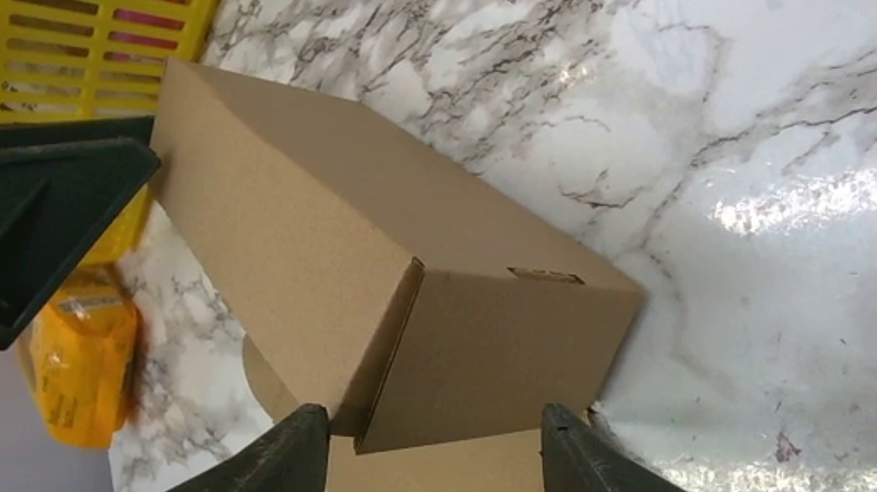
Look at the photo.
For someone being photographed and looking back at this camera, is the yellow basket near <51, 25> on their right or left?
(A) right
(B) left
A

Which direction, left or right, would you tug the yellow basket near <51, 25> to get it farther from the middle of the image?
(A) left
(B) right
A

